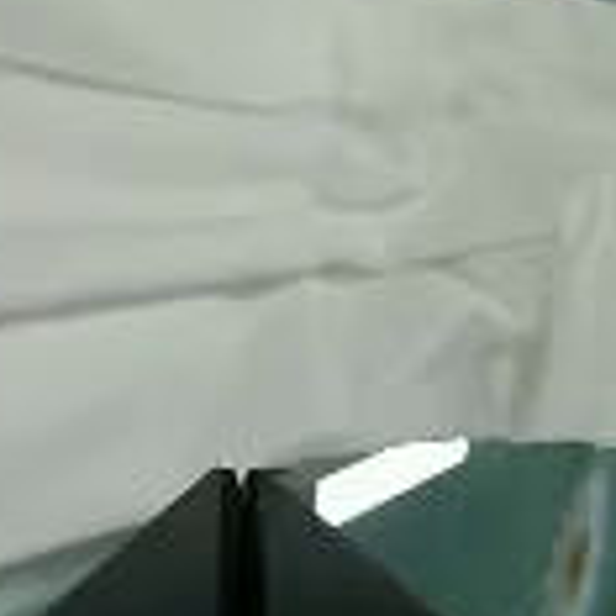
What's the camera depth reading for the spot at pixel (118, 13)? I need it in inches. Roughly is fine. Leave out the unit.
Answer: 12
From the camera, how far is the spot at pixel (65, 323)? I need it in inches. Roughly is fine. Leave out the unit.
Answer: 12
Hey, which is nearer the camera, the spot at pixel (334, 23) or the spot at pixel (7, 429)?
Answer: spot at pixel (7, 429)
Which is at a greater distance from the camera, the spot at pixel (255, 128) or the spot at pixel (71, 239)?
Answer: spot at pixel (255, 128)
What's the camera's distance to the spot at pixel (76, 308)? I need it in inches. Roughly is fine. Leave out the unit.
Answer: 12
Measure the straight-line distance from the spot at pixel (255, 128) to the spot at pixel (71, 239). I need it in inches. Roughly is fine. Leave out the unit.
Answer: 3
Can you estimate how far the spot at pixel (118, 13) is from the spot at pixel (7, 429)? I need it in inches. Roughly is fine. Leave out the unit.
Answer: 4
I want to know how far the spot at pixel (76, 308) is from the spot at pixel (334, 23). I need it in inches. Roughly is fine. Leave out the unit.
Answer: 6
